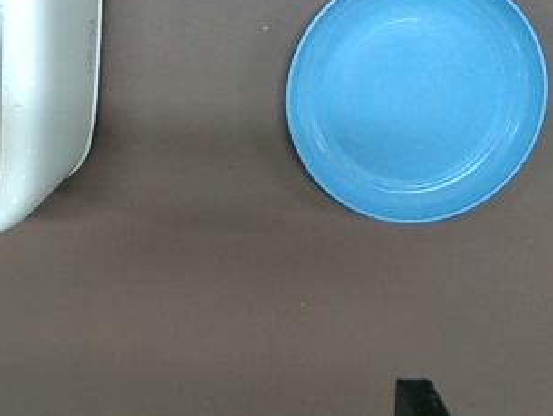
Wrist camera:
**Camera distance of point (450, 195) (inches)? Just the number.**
22.5

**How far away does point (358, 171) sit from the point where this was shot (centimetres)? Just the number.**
56.8

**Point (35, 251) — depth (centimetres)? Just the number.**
58.5

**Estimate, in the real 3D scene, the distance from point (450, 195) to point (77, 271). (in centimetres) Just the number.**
31.4

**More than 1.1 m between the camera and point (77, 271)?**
no

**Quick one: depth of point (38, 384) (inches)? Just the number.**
24.6

